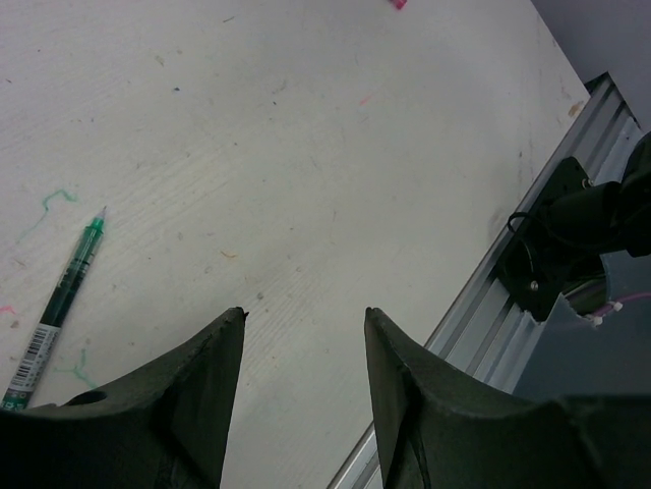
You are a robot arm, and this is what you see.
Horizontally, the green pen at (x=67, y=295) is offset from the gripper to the left.
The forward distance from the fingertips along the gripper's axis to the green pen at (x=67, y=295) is thirty-three millimetres.
